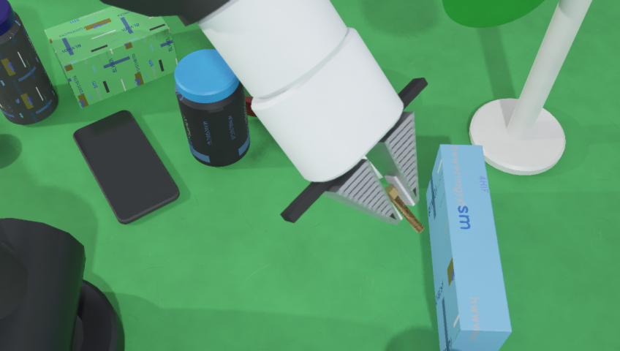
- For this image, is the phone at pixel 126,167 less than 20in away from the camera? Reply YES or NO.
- NO.
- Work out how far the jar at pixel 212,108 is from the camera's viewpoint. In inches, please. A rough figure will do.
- Looks like 24in.
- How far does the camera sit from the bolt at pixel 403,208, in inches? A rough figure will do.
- The bolt at pixel 403,208 sits about 16in away.
